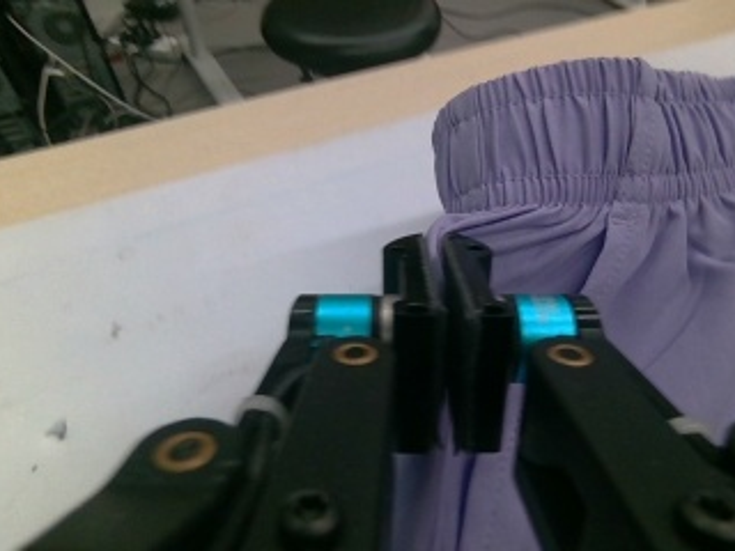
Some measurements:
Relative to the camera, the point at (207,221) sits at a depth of 19.0 cm.
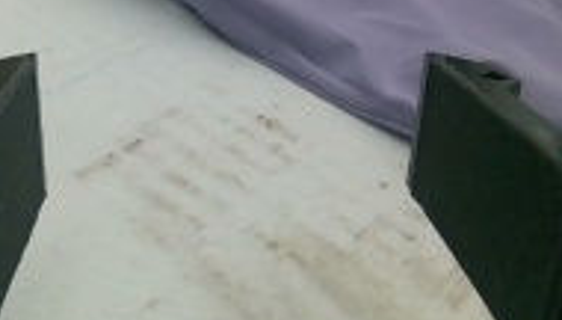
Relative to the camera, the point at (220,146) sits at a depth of 21.1 cm.
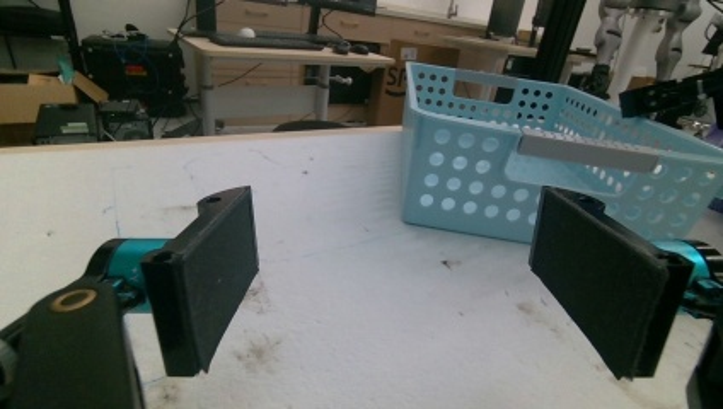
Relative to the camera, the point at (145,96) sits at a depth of 231.8 cm.
